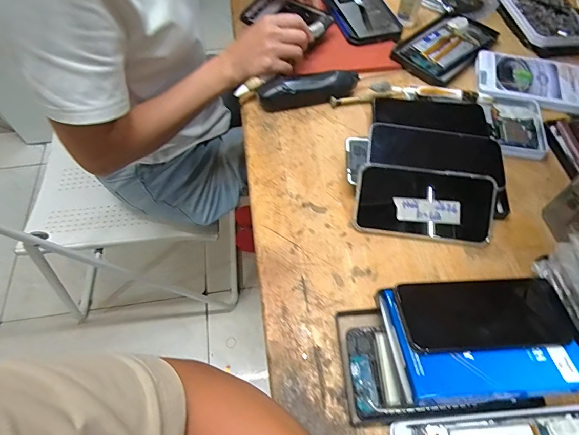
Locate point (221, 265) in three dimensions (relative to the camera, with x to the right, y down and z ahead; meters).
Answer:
(-0.206, 0.146, 1.134)

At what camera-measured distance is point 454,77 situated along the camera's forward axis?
1.798ft

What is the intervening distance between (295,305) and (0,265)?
1147 millimetres

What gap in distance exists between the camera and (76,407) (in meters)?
0.213

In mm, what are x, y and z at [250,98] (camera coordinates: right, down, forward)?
(-55, -171, 538)

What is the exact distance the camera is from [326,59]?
1.917 ft

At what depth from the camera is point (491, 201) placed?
0.413m

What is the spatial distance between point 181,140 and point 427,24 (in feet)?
1.485

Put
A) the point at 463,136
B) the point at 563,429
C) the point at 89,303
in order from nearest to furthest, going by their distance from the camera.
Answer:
the point at 563,429, the point at 463,136, the point at 89,303

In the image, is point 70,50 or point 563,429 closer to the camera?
point 563,429

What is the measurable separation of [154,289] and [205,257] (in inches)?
6.76

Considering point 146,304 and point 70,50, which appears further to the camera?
point 146,304

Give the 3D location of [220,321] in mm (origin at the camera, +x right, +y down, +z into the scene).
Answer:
(-197, 296, 1067)

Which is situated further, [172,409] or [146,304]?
[146,304]

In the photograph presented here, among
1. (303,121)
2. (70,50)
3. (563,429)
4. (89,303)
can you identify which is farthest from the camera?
(89,303)

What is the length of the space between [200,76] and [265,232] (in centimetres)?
24.3

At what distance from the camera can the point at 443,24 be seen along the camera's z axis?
1.983ft

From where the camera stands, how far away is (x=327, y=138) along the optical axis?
1.675 feet

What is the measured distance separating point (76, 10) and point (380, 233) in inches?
15.08

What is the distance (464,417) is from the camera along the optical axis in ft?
1.068

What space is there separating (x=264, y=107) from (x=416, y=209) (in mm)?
250

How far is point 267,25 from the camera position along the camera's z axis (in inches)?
19.72

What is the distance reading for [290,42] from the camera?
1.650 ft
